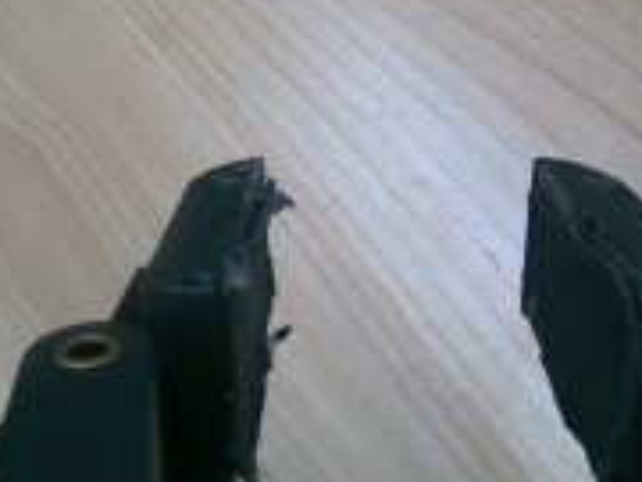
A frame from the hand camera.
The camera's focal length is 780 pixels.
- farther from camera: pixel (369, 158) or pixel (180, 344)?
- pixel (369, 158)
- For this photo, is pixel (148, 241) or pixel (123, 412) closer to the camera?
- pixel (123, 412)
- From the camera's viewpoint, is pixel (447, 451) closer in than pixel (133, 405)? Yes or no?
- no
- Distance of pixel (422, 394) from the lens?
- 17.0 cm
- Taking depth into account, what's the distance between pixel (422, 394) and pixel (447, 451)?
- 1.3 cm
- What's the straight distance from pixel (369, 158) over to pixel (133, 405)?
- 13.6 cm
